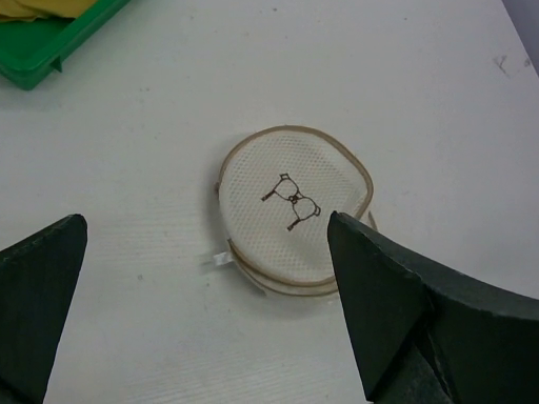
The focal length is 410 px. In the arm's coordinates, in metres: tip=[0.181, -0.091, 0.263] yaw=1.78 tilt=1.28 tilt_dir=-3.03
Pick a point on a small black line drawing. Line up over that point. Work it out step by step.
Small black line drawing: at (290, 193)
Spot straight below the gripper: (133, 291)
Offset right in the picture ≈ 0.140 m
Offset up in the picture ≈ 0.094 m
Picture right, in the arm's axes = (cos(yaw), sin(yaw)) = (cos(1.78), sin(1.78)) = (-0.208, 0.978)
Picture up, in the arm's axes = (-sin(yaw), cos(yaw)) = (-0.978, -0.208)
Move = offset right × picture right + offset up × picture up = 0.140 × (-0.208, 0.978) + 0.094 × (-0.978, -0.208) = (-0.121, 0.117) m
New position = tip + move = (0.181, -0.091) + (-0.121, 0.117) = (0.060, 0.026) m
Distance to move = √((-0.121)² + 0.117²) = 0.168 m
Lined up before moving (within 0.02 m)? 0.168 ≥ 0.02, so no
